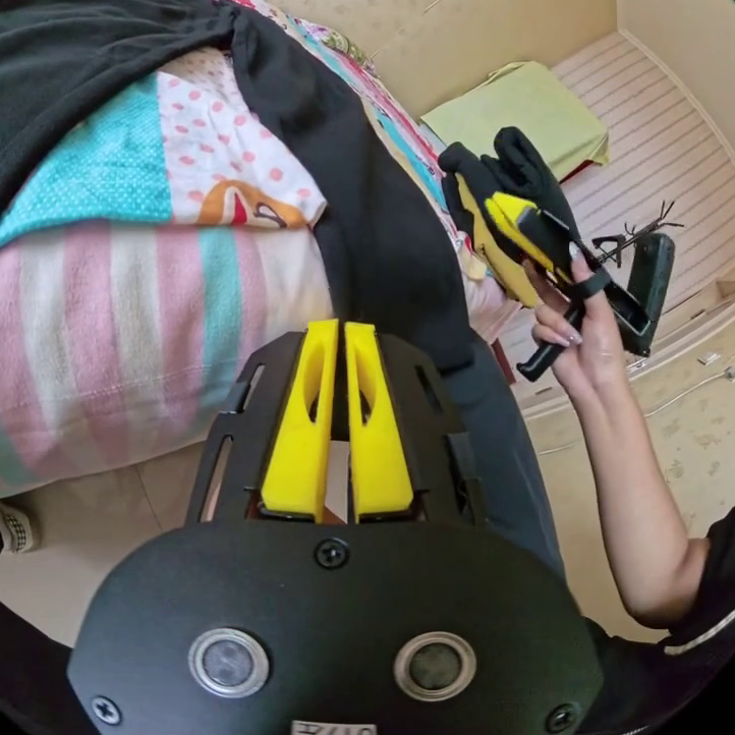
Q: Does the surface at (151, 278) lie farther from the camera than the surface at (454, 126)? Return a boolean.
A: false
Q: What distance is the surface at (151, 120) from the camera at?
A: 9.9 cm
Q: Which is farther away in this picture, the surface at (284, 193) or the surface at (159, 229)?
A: the surface at (284, 193)
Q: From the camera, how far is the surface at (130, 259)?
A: 8.8 cm
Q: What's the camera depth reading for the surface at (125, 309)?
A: 9.0 cm
